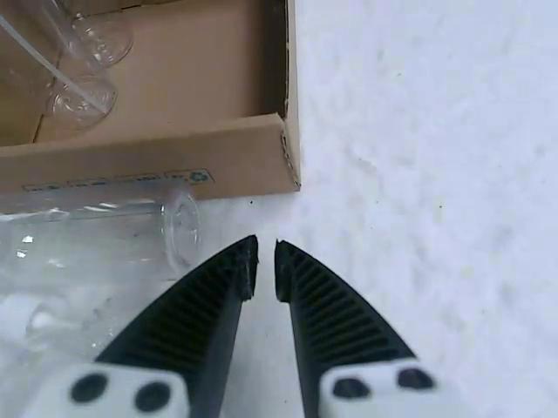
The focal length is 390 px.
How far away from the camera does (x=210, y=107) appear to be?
21.9 centimetres

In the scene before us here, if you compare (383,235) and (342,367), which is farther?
(383,235)

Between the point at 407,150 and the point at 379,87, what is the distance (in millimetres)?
42

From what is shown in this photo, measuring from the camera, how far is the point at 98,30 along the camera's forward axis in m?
0.252

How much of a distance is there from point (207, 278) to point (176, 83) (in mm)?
155

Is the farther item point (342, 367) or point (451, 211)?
point (451, 211)

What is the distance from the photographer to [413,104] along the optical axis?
19.8 cm

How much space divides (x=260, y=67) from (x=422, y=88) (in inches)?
3.54

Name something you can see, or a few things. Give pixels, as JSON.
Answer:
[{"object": "clear bottle", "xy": [105, 235]}]

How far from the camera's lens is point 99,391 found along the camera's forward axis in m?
0.073

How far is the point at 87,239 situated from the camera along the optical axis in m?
0.192

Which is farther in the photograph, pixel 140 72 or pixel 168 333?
pixel 140 72

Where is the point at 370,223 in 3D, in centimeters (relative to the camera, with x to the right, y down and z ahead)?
(3.7, 0.6, 17.4)

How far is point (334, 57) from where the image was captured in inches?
8.73

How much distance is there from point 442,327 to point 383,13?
0.589 ft

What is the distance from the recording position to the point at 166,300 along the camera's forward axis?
0.341ft

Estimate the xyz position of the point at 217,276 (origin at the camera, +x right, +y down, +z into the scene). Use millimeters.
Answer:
(-21, 20, 116)

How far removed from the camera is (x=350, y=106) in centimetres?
20.4
